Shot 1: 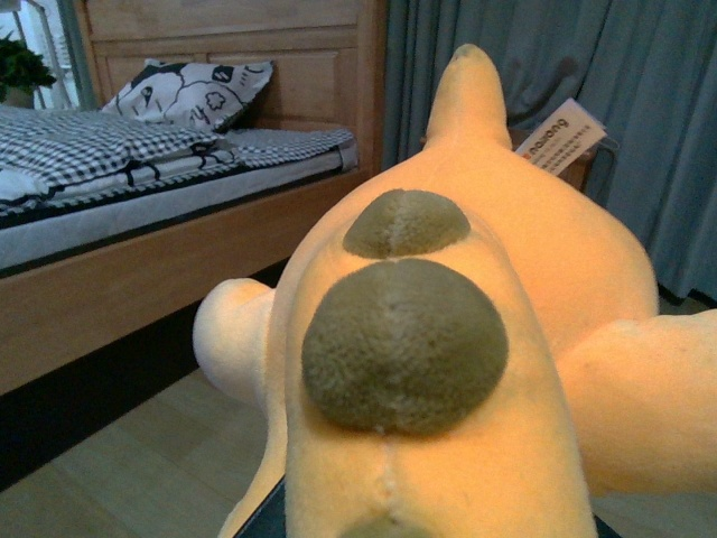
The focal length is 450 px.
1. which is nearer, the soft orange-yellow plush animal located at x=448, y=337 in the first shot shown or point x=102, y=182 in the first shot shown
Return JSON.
{"estimate": "soft orange-yellow plush animal located at x=448, y=337 in the first shot shown"}
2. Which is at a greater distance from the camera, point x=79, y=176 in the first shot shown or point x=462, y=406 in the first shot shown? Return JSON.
{"estimate": "point x=79, y=176 in the first shot shown"}
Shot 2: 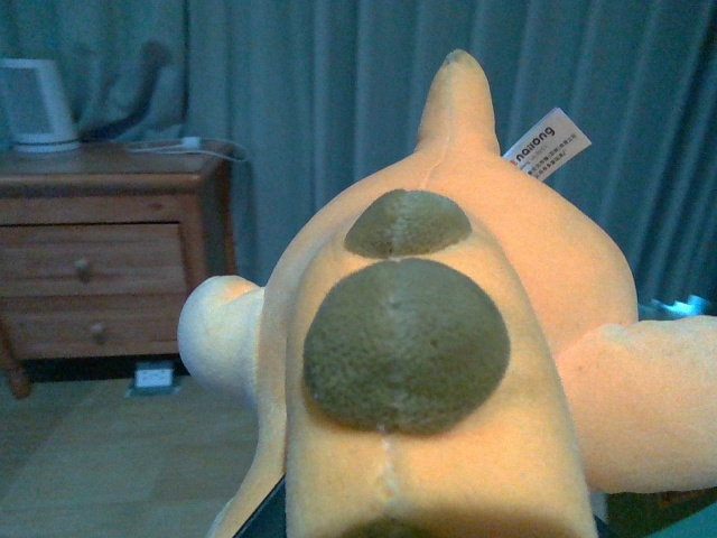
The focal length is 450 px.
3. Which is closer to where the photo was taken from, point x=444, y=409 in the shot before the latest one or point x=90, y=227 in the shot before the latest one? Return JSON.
{"estimate": "point x=444, y=409 in the shot before the latest one"}
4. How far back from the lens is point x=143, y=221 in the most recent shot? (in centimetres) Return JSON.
{"estimate_cm": 89.3}
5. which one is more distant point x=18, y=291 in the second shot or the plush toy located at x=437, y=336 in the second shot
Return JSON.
{"estimate": "point x=18, y=291 in the second shot"}
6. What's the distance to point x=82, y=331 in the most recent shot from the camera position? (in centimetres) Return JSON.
{"estimate_cm": 98.8}
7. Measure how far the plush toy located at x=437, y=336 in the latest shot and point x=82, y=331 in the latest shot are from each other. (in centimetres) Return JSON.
{"estimate_cm": 112.9}
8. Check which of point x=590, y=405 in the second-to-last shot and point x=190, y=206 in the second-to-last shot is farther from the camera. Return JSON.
{"estimate": "point x=190, y=206 in the second-to-last shot"}
